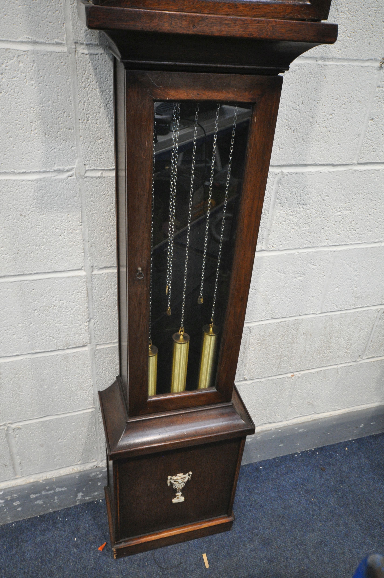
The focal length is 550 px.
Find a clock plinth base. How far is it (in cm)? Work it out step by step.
Location: (167, 467)
Opposite edges: (111, 545), (236, 390)
Size in pixels = √((236 - 111)² + (545 - 390)²) = 199 px
Real size ≈ 60.9 cm
Depth = focal length × real size / size in pixels = 550 × 60.9 / 199 = 168.3 cm
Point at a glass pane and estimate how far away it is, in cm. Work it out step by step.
Location: (192, 238)
Opposite edges: (180, 390), (203, 104)
Size in pixels = √((203 - 180)² + (390 - 104)²) = 287 px
Real size ≈ 72.3 cm
Depth = focal length × real size / size in pixels = 550 × 72.3 / 287 = 138.6 cm
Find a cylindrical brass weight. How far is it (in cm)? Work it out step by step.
Location: (207, 355)
Opposite edges: (203, 389), (210, 325)
Size in pixels = √((210 - 203)² + (389 - 325)²) = 64 px
Real size ≈ 18.1 cm
Depth = focal length × real size / size in pixels = 550 × 18.1 / 64 = 155.5 cm
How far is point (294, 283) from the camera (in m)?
1.828
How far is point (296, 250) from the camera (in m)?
1.759
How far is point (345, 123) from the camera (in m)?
1.593
